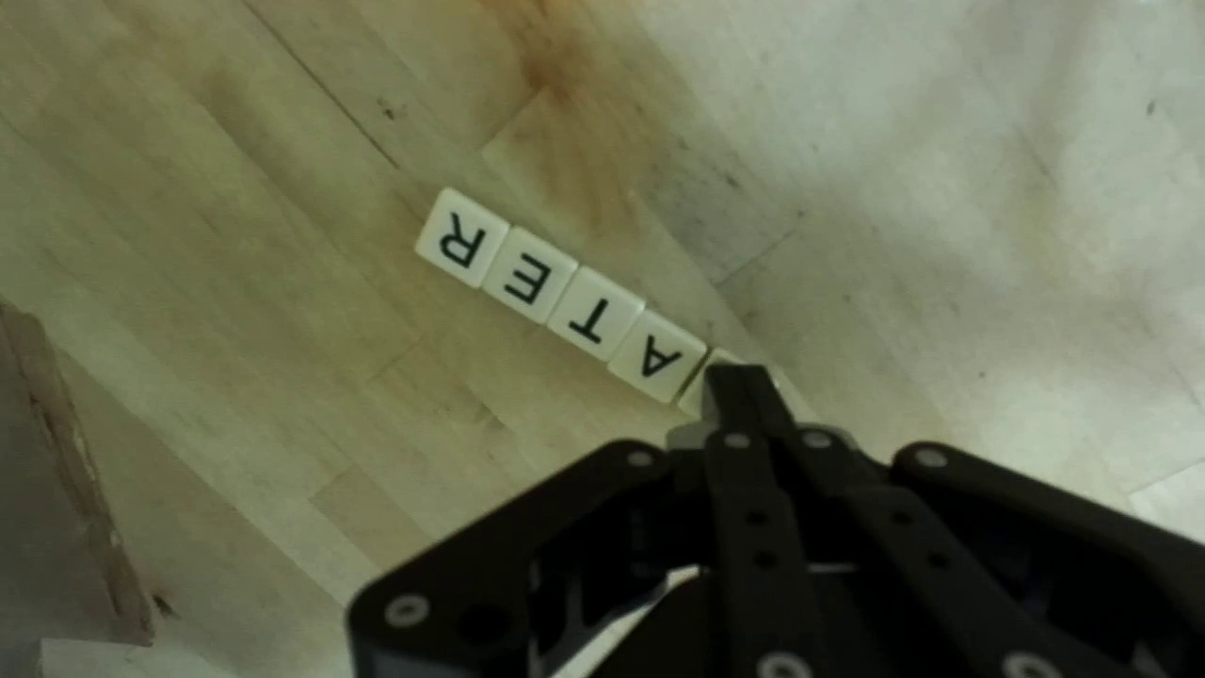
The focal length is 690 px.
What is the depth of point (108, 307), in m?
0.198
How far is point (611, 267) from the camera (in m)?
0.170
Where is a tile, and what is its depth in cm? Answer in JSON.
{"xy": [462, 236], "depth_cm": 16.8}
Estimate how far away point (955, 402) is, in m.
0.169
